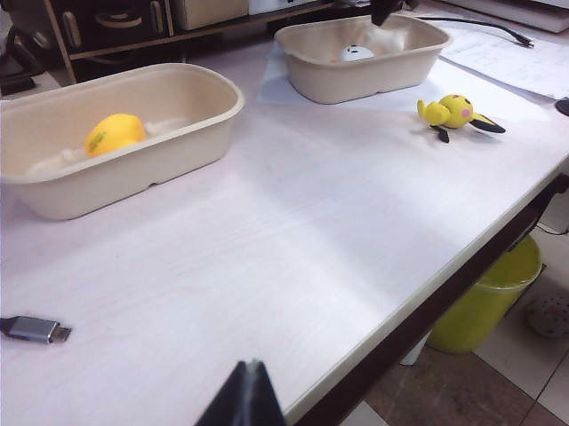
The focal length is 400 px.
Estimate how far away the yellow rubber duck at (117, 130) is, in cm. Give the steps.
Actual size ~ 4.4 cm
Edge pixels: (84, 142), (141, 123)
Size in the image = sqrt((141 - 84)**2 + (142 - 123)**2) = 60 px
Distance from the camera = focal length * actual size / size in the image = 400 * 4.4 / 60 = 29.3 cm
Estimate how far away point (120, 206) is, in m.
0.289
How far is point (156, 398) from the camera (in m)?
0.190
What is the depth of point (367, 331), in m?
0.220
